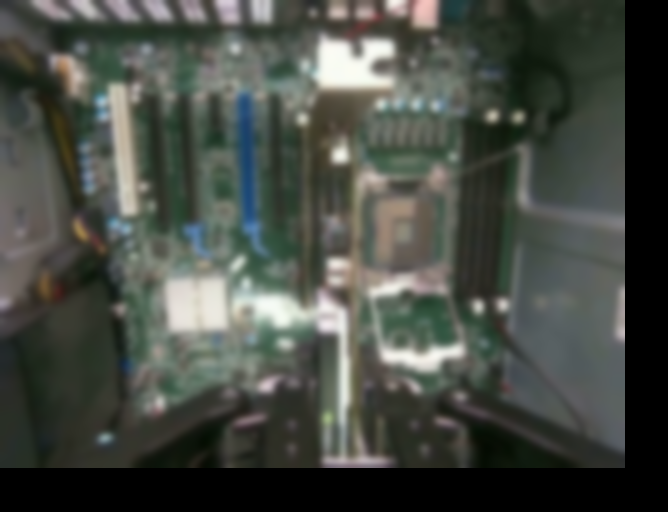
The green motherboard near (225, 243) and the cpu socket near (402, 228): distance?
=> 5.3 inches
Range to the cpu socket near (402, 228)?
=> 11.7 inches
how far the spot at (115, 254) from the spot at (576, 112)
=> 12.9 inches
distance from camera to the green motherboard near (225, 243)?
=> 11.2 inches
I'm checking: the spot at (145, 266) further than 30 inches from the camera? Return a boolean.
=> false
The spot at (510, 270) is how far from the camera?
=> 12.2 inches
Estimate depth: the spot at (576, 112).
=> 9.5 inches
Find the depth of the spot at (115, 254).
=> 10.9 inches
